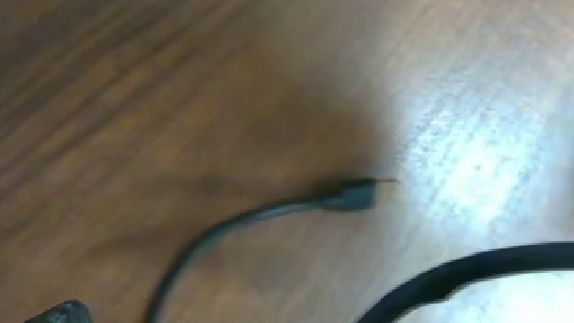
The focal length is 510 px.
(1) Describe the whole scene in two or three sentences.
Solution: A blurry close-up shows a thin dark cable ending in a small connector, lying on a brown, wood-grained surface. A thick black curved shape enters at the lower right, and a small dark object shows at the lower left corner. Bright light reflects off the right side of the surface.
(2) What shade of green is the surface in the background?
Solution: It isn't green; it's brown.
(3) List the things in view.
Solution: Dark cable with connector, wood-grained surface, black curved shape, small dark object
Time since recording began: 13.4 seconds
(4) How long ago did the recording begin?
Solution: 13.4 seconds
(5) what is distance of the small plug at pixel 352,196 to the camera
Solution: Approximately 0.247 metres.
